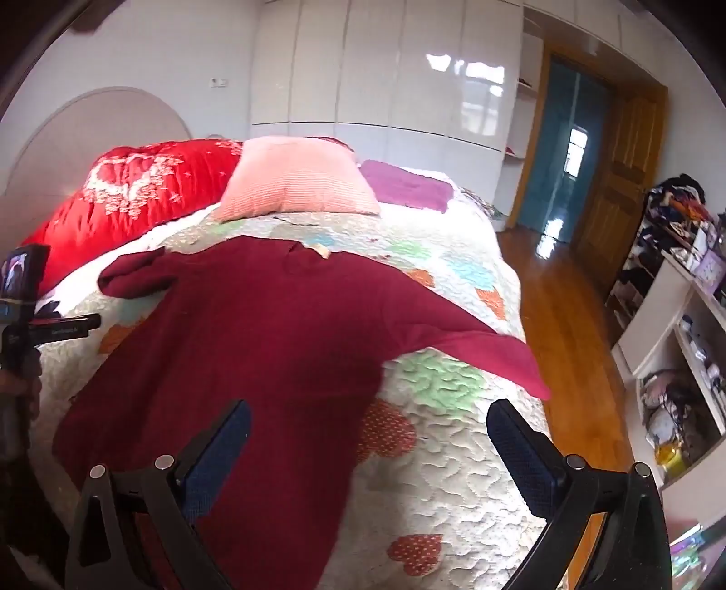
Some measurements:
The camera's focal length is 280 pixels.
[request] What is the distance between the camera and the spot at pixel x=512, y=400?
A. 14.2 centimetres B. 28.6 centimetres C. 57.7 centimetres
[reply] B.
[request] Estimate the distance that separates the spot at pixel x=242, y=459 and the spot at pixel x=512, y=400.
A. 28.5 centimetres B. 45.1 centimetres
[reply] A.
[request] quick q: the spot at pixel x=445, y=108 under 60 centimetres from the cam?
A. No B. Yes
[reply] A.
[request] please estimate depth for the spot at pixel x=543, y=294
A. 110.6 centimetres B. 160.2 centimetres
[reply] B.
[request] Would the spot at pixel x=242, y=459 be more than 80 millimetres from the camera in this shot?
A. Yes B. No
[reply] A.
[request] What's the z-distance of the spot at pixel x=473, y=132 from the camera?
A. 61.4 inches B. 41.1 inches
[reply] A.
